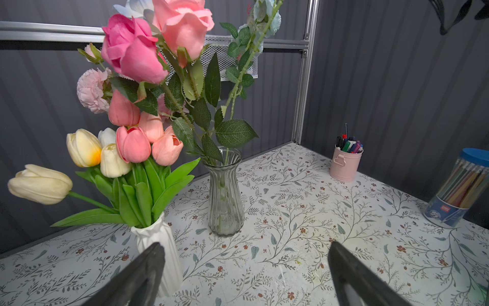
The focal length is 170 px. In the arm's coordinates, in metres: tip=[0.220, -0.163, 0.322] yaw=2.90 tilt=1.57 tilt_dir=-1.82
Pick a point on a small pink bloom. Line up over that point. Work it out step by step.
Small pink bloom: at (131, 140)
Where the gripper would land: below the image
Error right in the image ≈ -0.133 m
Error up in the image ≈ 0.127 m
Image right, in the arm's axes = (cos(yaw), sin(yaw)) = (cos(2.90), sin(2.90)) = (-0.971, 0.239)
Image up, in the arm's axes = (-sin(yaw), cos(yaw)) = (-0.239, -0.971)
Move = error right × image right + error up × image up = -0.133 × (-0.971, 0.239) + 0.127 × (-0.239, -0.971) = (0.099, -0.155) m
New position = tip + move = (0.220, -0.163) + (0.099, -0.155) = (0.319, -0.318) m
Length of the move = √(0.099² + (-0.155)²) = 0.184 m
Already lined up (within 0.02 m)? 0.184 ≥ 0.02, so no
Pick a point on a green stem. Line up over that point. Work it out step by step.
Green stem: at (72, 193)
Where the gripper would land: below the image
Error right in the image ≈ -0.207 m
Error up in the image ≈ 0.101 m
Image right, in the arm's axes = (cos(yaw), sin(yaw)) = (cos(2.90), sin(2.90)) = (-0.971, 0.239)
Image up, in the arm's axes = (-sin(yaw), cos(yaw)) = (-0.239, -0.971)
Move = error right × image right + error up × image up = -0.207 × (-0.971, 0.239) + 0.101 × (-0.239, -0.971) = (0.177, -0.148) m
New position = tip + move = (0.220, -0.163) + (0.177, -0.148) = (0.397, -0.311) m
Length of the move = √(0.177² + (-0.148)²) = 0.231 m
Already lined up (within 0.02 m)? 0.231 ≥ 0.02, so no
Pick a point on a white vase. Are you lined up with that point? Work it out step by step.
White vase: at (157, 233)
Where the gripper would land: below the image
Error right in the image ≈ -0.153 m
Error up in the image ≈ 0.139 m
Image right, in the arm's axes = (cos(yaw), sin(yaw)) = (cos(2.90), sin(2.90)) = (-0.971, 0.239)
Image up, in the arm's axes = (-sin(yaw), cos(yaw)) = (-0.239, -0.971)
Move = error right × image right + error up × image up = -0.153 × (-0.971, 0.239) + 0.139 × (-0.239, -0.971) = (0.115, -0.172) m
New position = tip + move = (0.220, -0.163) + (0.115, -0.172) = (0.335, -0.335) m
Length of the move = √(0.115² + (-0.172)²) = 0.207 m
Lined up (within 0.02 m)? 0.207 ≥ 0.02, so no
